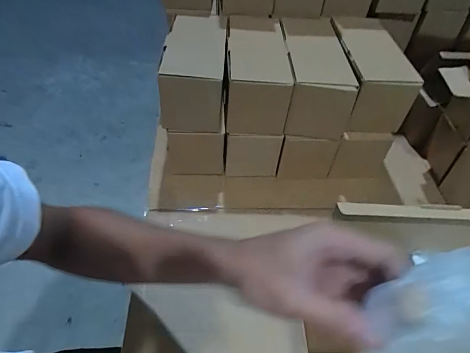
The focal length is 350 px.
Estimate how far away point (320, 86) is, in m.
0.56
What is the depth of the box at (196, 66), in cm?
57.0
